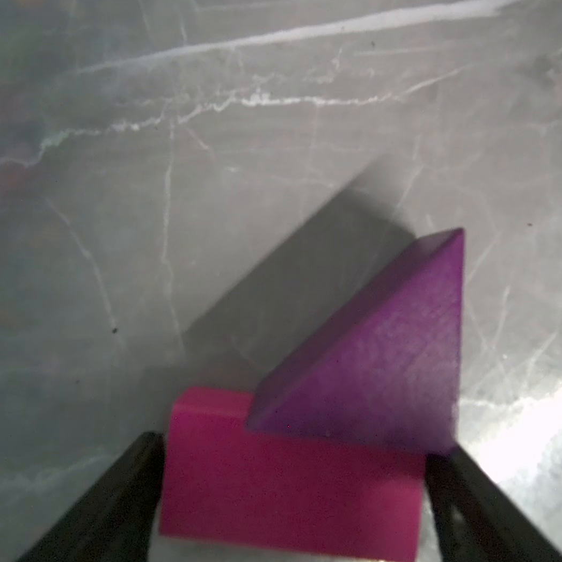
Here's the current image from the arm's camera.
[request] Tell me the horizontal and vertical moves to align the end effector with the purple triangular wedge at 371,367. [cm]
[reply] right by 1.5 centimetres and up by 3.1 centimetres
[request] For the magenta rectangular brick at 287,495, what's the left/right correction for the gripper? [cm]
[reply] left by 0.4 centimetres
